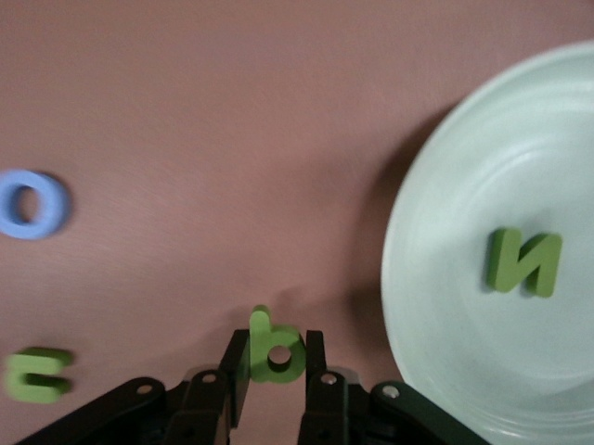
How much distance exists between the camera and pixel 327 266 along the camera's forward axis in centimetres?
18.0

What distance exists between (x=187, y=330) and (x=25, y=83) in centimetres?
14.1

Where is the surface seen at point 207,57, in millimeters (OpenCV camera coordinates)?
(-44, -80, 170)

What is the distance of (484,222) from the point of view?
175mm

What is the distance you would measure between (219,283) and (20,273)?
0.097 meters

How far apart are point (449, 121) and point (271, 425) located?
169mm

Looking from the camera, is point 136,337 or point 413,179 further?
point 136,337

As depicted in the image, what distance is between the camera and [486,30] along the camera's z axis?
0.570 ft

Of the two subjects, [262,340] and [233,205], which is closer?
[262,340]

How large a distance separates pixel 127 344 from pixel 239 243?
7.6cm

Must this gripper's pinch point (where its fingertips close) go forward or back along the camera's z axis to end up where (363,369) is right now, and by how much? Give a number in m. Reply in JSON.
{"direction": "forward", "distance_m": 0.020}

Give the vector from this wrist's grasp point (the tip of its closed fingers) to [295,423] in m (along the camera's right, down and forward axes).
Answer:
(0.008, 0.040, 0.021)

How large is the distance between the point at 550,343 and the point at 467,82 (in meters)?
0.138

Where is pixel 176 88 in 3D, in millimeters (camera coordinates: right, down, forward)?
(-59, -66, 171)

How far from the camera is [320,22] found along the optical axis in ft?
0.561

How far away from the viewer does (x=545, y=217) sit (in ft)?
0.578

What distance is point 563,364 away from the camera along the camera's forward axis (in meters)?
0.182

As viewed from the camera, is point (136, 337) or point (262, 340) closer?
point (262, 340)

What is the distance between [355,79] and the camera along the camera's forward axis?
0.568ft

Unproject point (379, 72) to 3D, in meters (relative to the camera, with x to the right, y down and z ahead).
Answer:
(0.038, -0.075, 0.173)

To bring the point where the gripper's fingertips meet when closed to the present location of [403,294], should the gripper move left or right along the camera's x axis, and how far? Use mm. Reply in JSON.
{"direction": "right", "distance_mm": 58}

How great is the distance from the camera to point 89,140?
17.1 centimetres

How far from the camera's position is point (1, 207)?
165mm

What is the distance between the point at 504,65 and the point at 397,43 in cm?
5.4

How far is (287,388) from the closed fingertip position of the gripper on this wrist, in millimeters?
29
